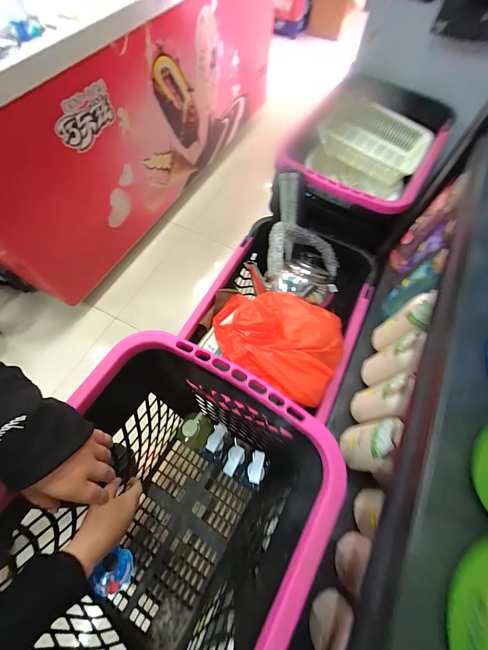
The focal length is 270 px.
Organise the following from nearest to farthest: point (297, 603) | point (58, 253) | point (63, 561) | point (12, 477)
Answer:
point (12, 477)
point (297, 603)
point (63, 561)
point (58, 253)

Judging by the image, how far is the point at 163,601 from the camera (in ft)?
2.043

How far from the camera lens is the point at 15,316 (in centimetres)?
117.7

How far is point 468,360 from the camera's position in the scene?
0.268m

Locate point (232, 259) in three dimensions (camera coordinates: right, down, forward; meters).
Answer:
(-0.032, -0.175, 0.730)

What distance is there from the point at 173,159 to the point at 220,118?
17.35 inches

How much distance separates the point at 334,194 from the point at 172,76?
0.827 meters

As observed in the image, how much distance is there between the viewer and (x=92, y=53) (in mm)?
736

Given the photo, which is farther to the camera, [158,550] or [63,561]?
[158,550]

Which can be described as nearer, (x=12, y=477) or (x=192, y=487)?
(x=12, y=477)

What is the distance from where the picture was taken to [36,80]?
0.671 metres

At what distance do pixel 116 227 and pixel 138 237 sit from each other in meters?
0.157

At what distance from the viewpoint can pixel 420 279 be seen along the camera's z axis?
51.8 centimetres

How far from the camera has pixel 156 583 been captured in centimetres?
63.9

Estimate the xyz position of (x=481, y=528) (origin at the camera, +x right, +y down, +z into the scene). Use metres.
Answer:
(0.178, 0.153, 0.204)

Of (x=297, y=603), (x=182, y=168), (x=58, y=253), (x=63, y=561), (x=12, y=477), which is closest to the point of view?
(x=12, y=477)

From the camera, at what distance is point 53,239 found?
938mm

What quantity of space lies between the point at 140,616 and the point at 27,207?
1135 mm

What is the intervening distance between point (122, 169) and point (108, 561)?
48.19 inches

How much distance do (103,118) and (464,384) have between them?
116.0 cm

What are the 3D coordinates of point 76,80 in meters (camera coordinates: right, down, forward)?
(-0.458, -0.669, 0.743)

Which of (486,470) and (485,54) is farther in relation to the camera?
(485,54)

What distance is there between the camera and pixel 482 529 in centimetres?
20.3
